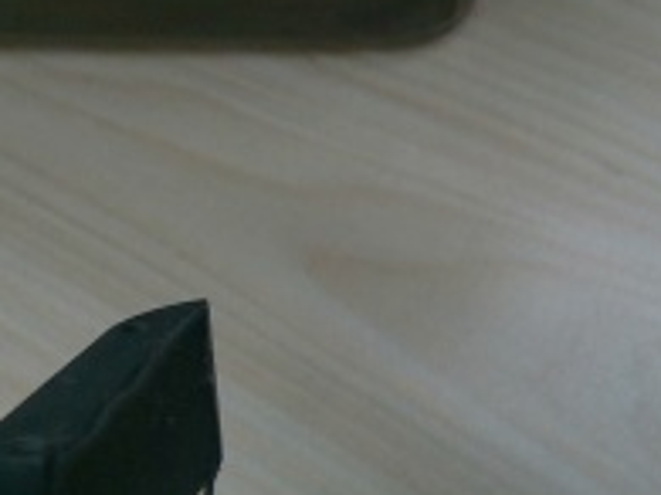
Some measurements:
1. Identify whichever of the spot at pixel (425, 86) and the spot at pixel (364, 272) lies farther from the camera.
The spot at pixel (425, 86) sits farther back.
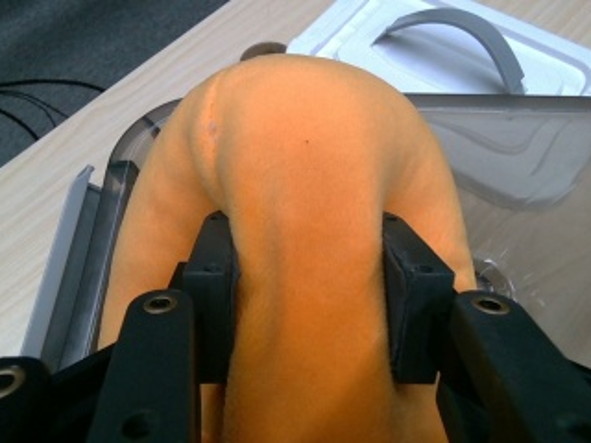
2. Identify whichever of the spot at pixel (571, 152) and the spot at pixel (183, 227) lies farther from the camera.
The spot at pixel (571, 152) sits farther back.
